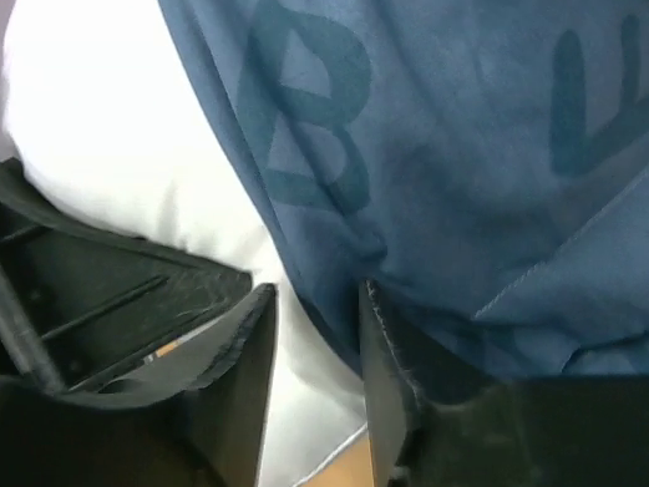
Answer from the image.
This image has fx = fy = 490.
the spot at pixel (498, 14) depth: 12 cm
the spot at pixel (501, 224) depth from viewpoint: 13 cm
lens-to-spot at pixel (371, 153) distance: 13 cm
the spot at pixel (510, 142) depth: 13 cm
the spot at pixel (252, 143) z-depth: 13 cm
